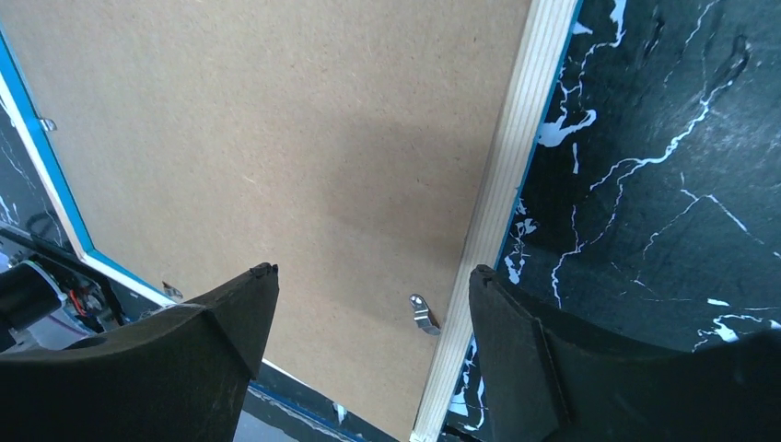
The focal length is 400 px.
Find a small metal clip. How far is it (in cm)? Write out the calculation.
Location: (424, 318)
Endpoints: (411, 295), (433, 334)
Size in pixels = sqrt((433 - 411)**2 + (334 - 295)**2) = 45 px
True size ~ 2.1 cm
Distance from the camera = focal length * true size / size in pixels = 400 * 2.1 / 45 = 18.7 cm
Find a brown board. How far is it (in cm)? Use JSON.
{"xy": [272, 135], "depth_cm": 17.2}
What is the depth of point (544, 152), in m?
0.144
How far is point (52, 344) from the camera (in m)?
0.593
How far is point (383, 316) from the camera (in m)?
0.195
